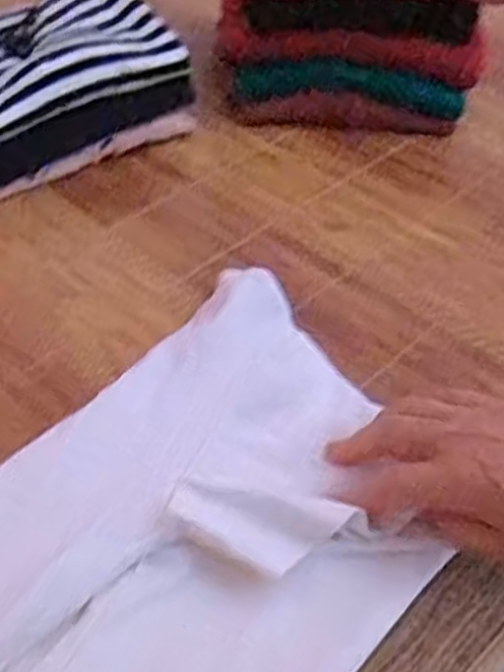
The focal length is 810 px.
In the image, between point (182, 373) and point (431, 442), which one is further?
point (182, 373)

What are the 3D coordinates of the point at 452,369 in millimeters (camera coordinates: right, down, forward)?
(125, 22, 522)

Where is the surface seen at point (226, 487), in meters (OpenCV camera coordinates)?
(-0.013, 0.077, 0.407)

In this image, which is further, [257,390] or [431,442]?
[257,390]

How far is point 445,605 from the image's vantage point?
394 millimetres

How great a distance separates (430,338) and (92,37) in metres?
0.343

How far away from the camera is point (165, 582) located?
1.213 ft

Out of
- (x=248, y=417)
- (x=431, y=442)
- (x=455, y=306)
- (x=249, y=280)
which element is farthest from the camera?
(x=455, y=306)

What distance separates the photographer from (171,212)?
0.613m

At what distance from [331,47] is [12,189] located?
0.955 ft

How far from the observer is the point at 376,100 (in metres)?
0.723

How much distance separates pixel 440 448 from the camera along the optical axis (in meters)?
0.393

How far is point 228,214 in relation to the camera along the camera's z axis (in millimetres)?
616

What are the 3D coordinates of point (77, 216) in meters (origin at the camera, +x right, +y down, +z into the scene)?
(-0.128, -0.088, 0.595)

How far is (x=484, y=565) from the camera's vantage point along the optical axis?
409 millimetres

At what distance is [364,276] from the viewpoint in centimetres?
58.5

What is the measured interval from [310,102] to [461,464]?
431 millimetres

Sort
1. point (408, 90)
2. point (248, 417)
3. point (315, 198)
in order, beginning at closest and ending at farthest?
point (248, 417) < point (315, 198) < point (408, 90)

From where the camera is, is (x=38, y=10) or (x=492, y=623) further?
(x=38, y=10)

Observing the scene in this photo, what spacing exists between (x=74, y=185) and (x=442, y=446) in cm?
36.5

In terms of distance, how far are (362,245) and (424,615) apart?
0.299 metres

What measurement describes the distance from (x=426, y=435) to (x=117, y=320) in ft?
0.711

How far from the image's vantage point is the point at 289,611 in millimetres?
364
